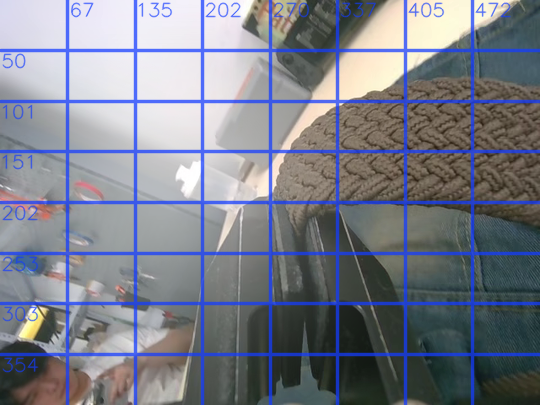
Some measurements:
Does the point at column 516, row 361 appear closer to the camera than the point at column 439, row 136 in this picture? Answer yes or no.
No.
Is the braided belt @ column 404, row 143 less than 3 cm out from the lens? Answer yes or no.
No.
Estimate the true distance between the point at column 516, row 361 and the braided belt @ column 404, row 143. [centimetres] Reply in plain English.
Between the point at column 516, row 361 and the braided belt @ column 404, row 143, the distance is 14.6 cm.
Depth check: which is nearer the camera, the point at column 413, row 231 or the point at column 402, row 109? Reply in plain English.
In the comparison between the point at column 413, row 231 and the point at column 402, row 109, the closer to the camera is the point at column 402, row 109.
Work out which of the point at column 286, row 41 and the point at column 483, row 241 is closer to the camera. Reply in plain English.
Between the point at column 286, row 41 and the point at column 483, row 241, the one more in the foreground is the point at column 483, row 241.
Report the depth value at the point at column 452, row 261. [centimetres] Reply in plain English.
The distance from the camera to the point at column 452, row 261 is 19.5 cm.
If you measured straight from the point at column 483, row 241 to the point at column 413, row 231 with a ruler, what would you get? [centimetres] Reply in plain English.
Measured point to point, the point at column 483, row 241 and the point at column 413, row 231 are 5.8 cm apart.
